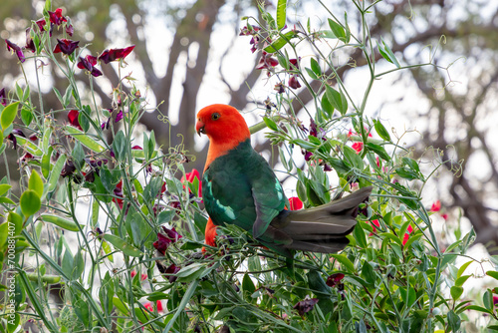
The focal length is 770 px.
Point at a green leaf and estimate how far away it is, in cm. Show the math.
Position in the image: (123, 245)
Endpoints: (104, 234), (139, 255)
Apparent span = √((139 - 104)² + (255 - 234)²) = 41 px
Real span ≈ 4.5 cm
Distance from the camera = focal length · real span / apparent span = 770 · 4.5 / 41 = 84.5 cm
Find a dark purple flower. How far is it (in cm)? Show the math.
Position in the image: (115, 54)
Endpoints: (99, 59), (133, 48)
Apparent span = √((133 - 99)² + (59 - 48)²) = 36 px
Real span ≈ 4.1 cm
Distance from the camera = focal length · real span / apparent span = 770 · 4.1 / 36 = 87.7 cm
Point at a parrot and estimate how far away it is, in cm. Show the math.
Position in the image: (263, 193)
Endpoints: (195, 128), (337, 251)
Apparent span = √((337 - 195)² + (251 - 128)²) = 188 px
Real span ≈ 23.6 cm
Distance from the camera = focal length · real span / apparent span = 770 · 23.6 / 188 = 96.7 cm
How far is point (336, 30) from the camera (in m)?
0.874
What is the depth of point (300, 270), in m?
0.885
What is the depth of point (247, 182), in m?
1.018
